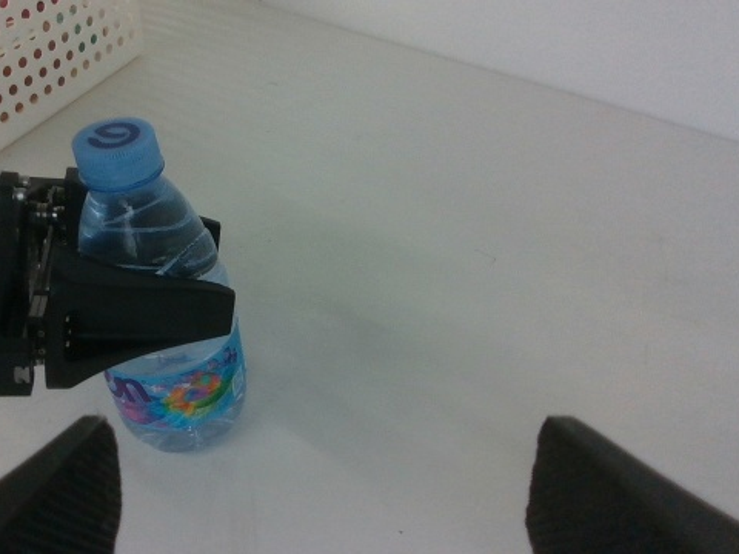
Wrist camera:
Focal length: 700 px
Vertical offset of the blue cap w.r.t. gripper axis, tool frame. No need to be exact. Answer: 1 in up.
Is the bottle less than 20 in from where the fingers end? Answer: Yes.
Tell me the distance from the viewpoint to the blue cap. No need to be exact. Answer: 10 in.
Which way must you shift to be aligned with the blue cap: left or right? Answer: Left.
